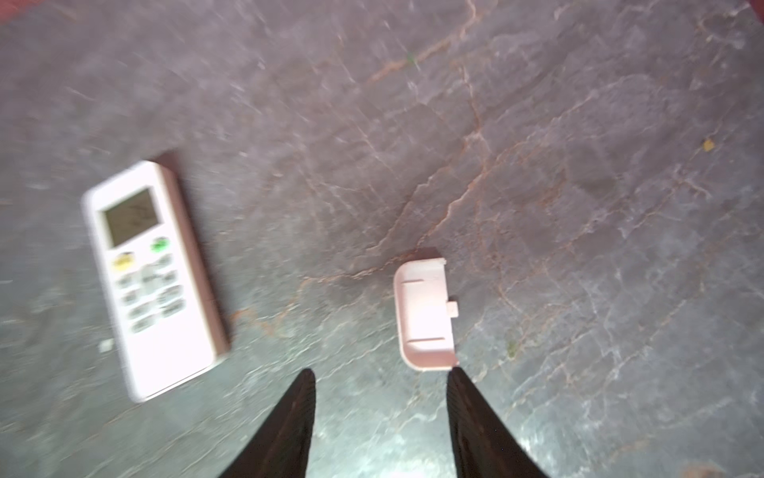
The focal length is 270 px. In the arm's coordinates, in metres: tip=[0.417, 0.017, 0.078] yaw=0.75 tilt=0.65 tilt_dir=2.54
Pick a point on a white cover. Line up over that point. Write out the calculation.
White cover: pixel (425, 312)
Where the gripper would land: (392, 343)
Error right in the picture ≈ 0.019 m
Error up in the picture ≈ 0.018 m
Picture right, in the arm's axes = (cos(yaw), sin(yaw)) = (cos(0.75), sin(0.75)) = (0.732, 0.682)
Picture up, in the arm's axes = (-sin(yaw), cos(yaw)) = (-0.682, 0.732)
Move = error right * picture right + error up * picture up = 0.019 * (0.732, 0.682) + 0.018 * (-0.682, 0.732) = (0.002, 0.026) m
Goal = tip + move = (0.417, 0.017) + (0.002, 0.026) = (0.419, 0.043) m
Distance to move = sqrt(0.002^2 + 0.026^2) = 0.026 m
Lined up before moving (within 0.02 m)? 0.026 >= 0.02, so no
